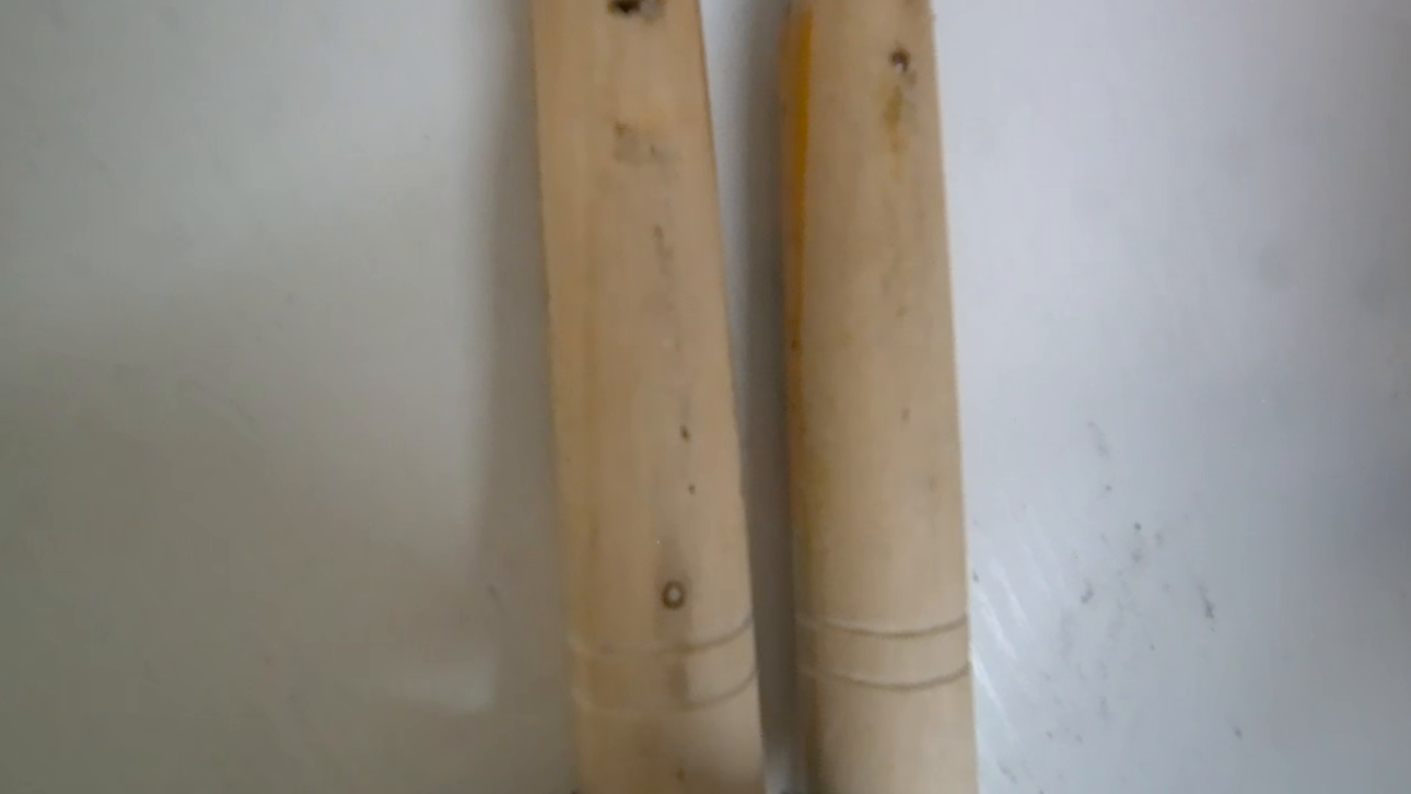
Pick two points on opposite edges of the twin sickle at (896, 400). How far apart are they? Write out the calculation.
Physical size ≈ 2.3 cm
Opposite edges: (786, 406), (958, 397)
Apparent size = sqrt((958 - 786)^2 + (406 - 397)^2) = 172 px
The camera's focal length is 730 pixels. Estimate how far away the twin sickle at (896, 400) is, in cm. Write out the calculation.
Depth = focal length * physical size / apparent size = 730 * 2.3 / 172 = 9.8 cm
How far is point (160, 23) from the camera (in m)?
0.083
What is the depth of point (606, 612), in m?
0.082
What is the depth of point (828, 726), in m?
0.095
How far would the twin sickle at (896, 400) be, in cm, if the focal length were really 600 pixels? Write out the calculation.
Depth = focal length * physical size / apparent size = 600 * 2.3 / 172 = 8.0 cm
